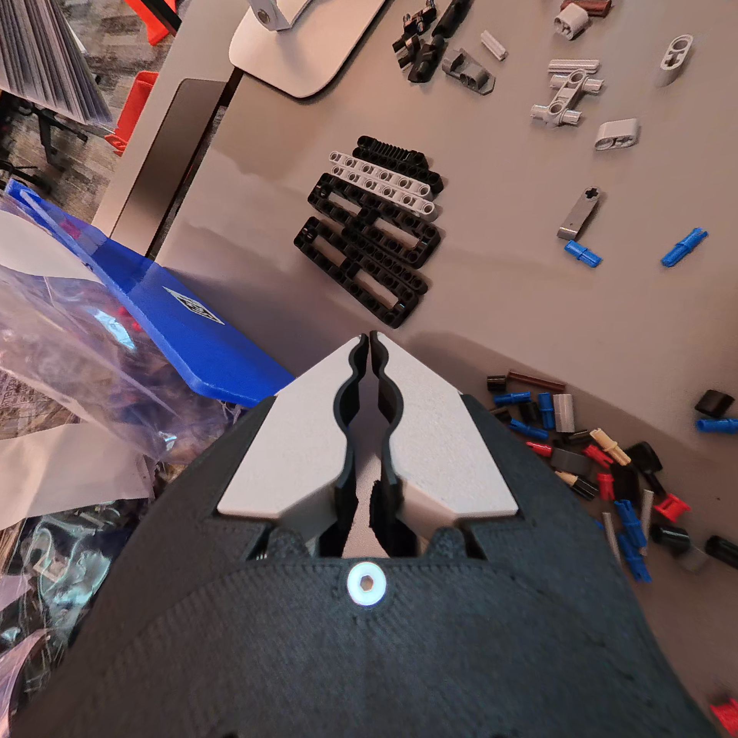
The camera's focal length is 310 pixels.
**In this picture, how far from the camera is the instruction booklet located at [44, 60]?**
about 0.150 metres

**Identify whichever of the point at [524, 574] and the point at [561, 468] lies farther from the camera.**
the point at [561, 468]

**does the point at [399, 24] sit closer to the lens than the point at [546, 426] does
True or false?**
false

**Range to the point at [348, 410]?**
about 0.105 metres

